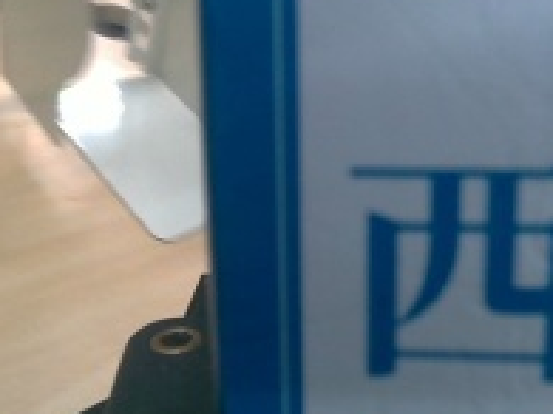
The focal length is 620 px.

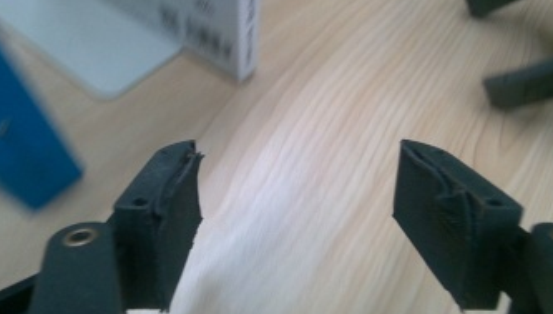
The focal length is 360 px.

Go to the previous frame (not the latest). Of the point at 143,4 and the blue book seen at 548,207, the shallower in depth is the blue book seen at 548,207.
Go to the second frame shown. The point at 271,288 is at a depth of 14 centimeters.
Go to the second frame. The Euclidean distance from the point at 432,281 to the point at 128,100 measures 17 centimeters.
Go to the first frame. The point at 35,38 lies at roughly 32 centimeters from the camera.
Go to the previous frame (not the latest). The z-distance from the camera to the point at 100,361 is 29 centimeters.
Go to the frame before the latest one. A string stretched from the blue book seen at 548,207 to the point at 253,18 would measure 3 centimeters.
